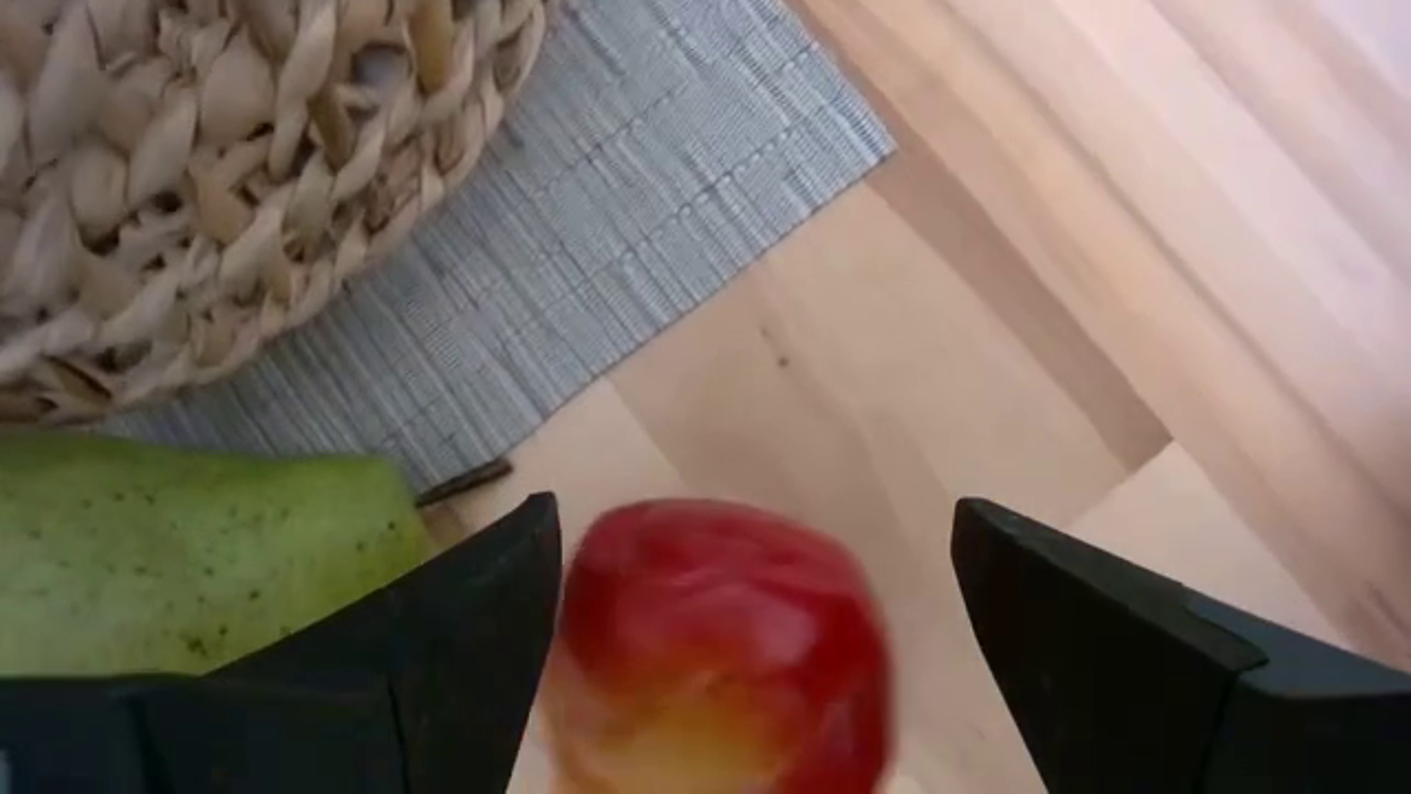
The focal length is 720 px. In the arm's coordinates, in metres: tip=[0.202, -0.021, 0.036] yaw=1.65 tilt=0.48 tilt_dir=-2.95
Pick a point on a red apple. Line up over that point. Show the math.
Red apple: pixel (724, 645)
Going straight down, the gripper lands at: (765, 521)
Gap right in the picture ≈ -0.006 m
Gap up in the picture ≈ -0.018 m
Picture right, in the arm's axes = (cos(yaw), sin(yaw)) = (cos(1.65), sin(1.65)) = (-0.079, 0.997)
Picture up, in the arm's axes = (-sin(yaw), cos(yaw)) = (-0.997, -0.079)
Move = gap right * picture right + gap up * picture up = -0.006 * (-0.079, 0.997) + (-0.018) * (-0.997, -0.079) = (0.018, -0.005) m
Target = tip + move = (0.202, -0.021) + (0.018, -0.005) = (0.220, -0.026) m
Length of the move = sqrt(0.018^2 + (-0.005)^2) = 0.019 m
Lined up already (within 0.02 m)? 0.019 < 0.02, so yes
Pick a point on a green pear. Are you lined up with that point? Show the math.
Green pear: pixel (199, 552)
Going straight down, the gripper lands at: (765, 521)
Gap right in the picture ≈ -0.093 m
Gap up in the picture ≈ -0.006 m
Picture right, in the arm's axes = (cos(yaw), sin(yaw)) = (cos(1.65), sin(1.65)) = (-0.079, 0.997)
Picture up, in the arm's axes = (-sin(yaw), cos(yaw)) = (-0.997, -0.079)
Move = gap right * picture right + gap up * picture up = -0.093 * (-0.079, 0.997) + (-0.006) * (-0.997, -0.079) = (0.013, -0.092) m
Target = tip + move = (0.202, -0.021) + (0.013, -0.092) = (0.215, -0.113) m
Length of the move = sqrt(0.013^2 + (-0.092)^2) = 0.093 m
Lined up (within 0.02 m)? 0.093 >= 0.02, so no
